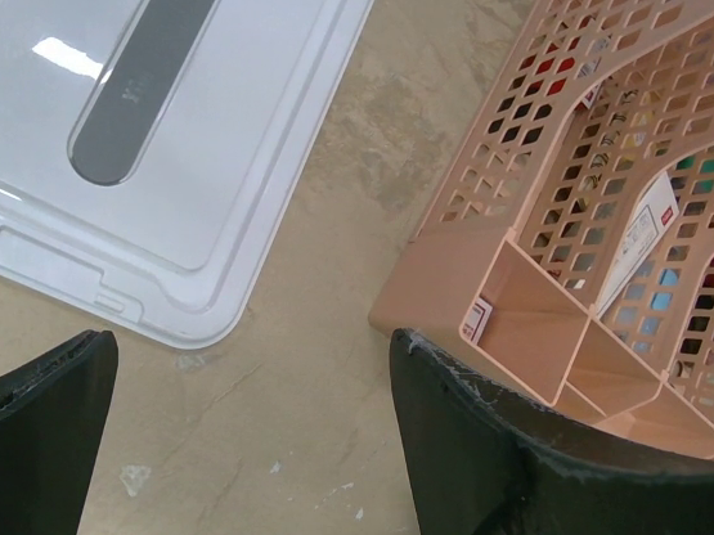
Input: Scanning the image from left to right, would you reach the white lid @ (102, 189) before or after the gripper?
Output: before
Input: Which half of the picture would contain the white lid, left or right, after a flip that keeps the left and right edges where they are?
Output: left
